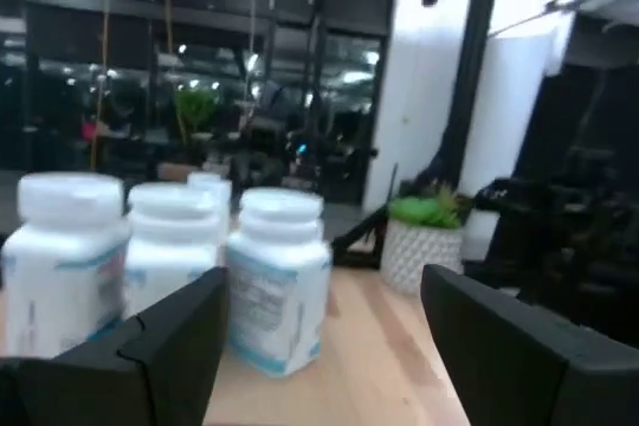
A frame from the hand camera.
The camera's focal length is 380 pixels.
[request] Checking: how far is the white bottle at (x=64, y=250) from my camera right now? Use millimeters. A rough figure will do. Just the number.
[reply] 150
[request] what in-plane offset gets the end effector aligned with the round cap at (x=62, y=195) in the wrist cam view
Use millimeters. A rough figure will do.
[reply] 100 left / 12 up
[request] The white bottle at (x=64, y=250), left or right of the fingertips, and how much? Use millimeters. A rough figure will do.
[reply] 99 left
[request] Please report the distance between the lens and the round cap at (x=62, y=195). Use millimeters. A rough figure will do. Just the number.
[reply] 150
